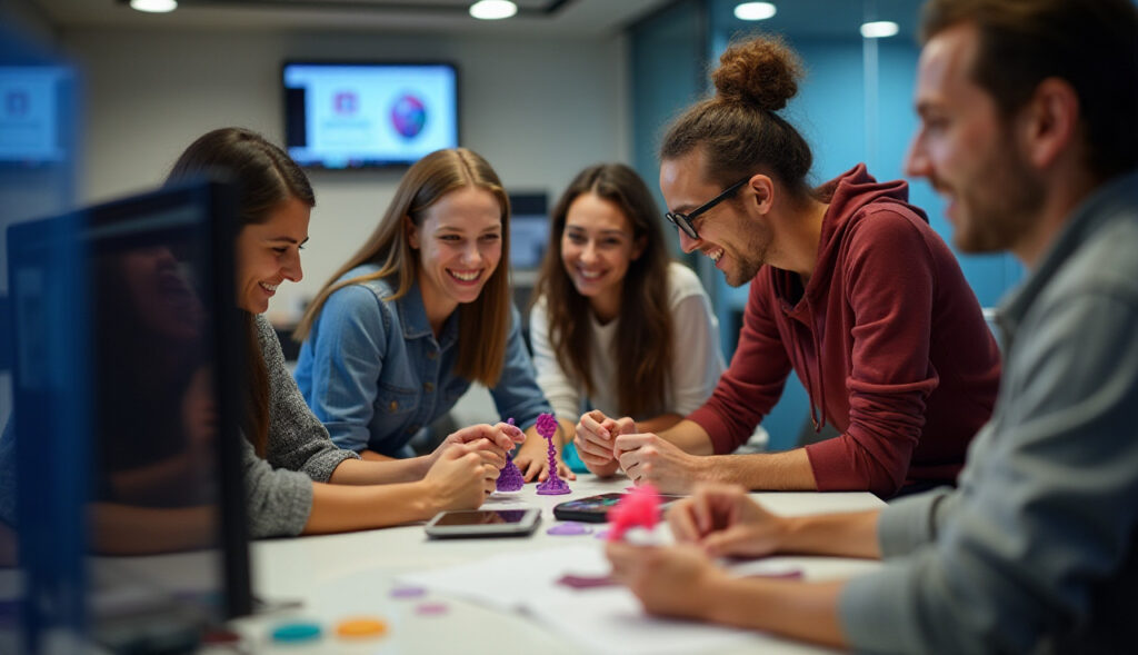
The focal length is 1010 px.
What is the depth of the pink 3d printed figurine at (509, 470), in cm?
189.5
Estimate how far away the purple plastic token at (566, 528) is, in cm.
146.8
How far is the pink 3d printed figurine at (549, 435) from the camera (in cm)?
185.4
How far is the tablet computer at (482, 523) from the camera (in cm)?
148.6
